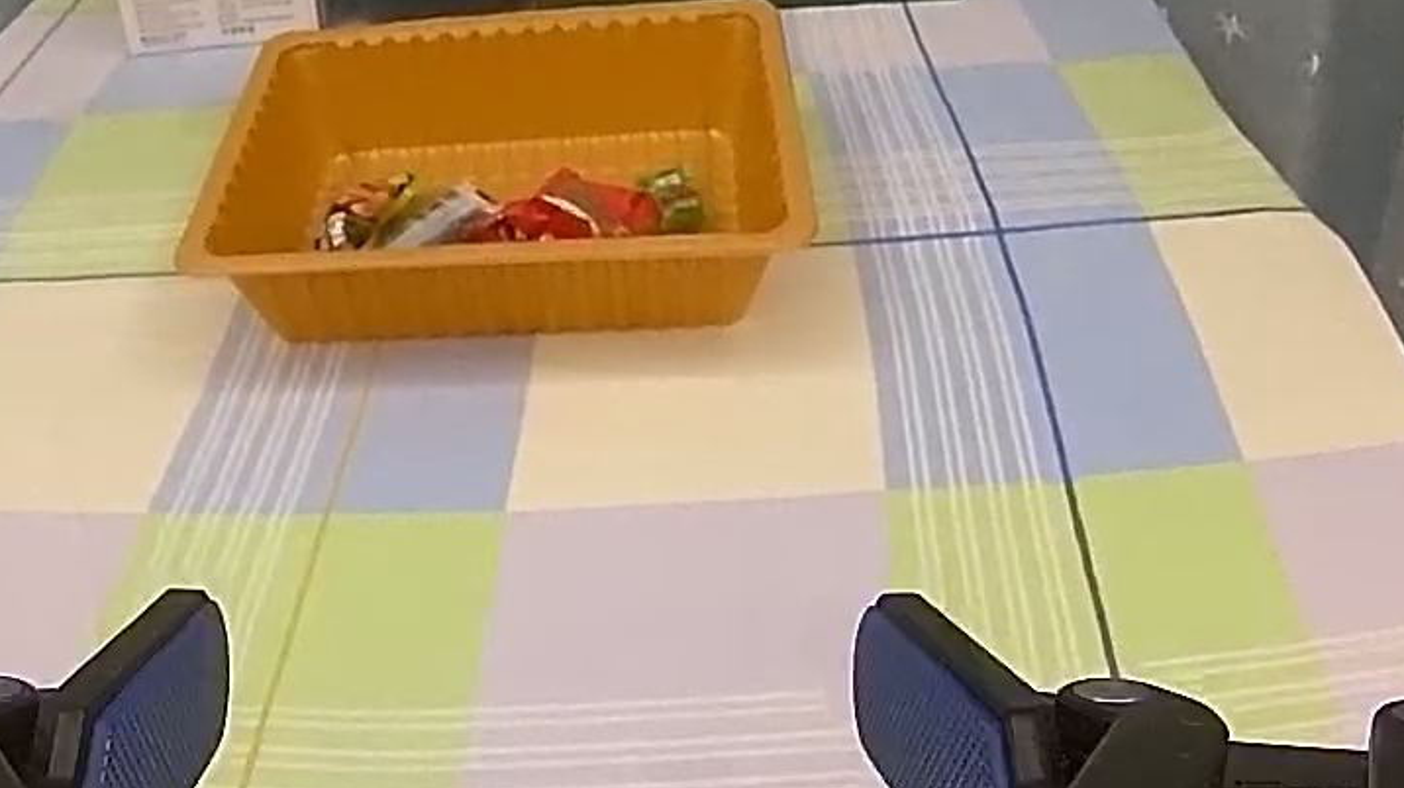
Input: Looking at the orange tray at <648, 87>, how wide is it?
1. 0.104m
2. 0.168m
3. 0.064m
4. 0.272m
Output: 4. 0.272m
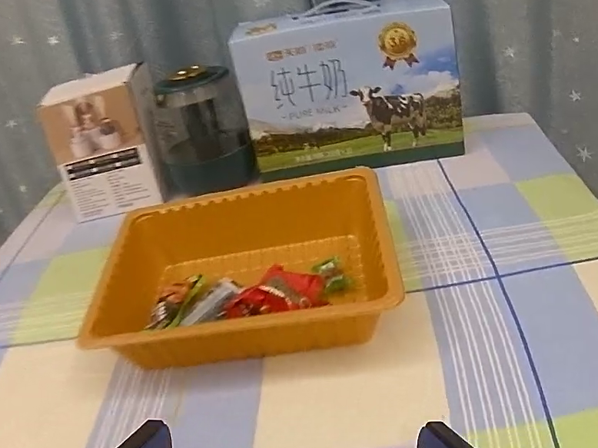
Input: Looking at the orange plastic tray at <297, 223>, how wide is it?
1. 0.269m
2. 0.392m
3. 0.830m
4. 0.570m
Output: 1. 0.269m
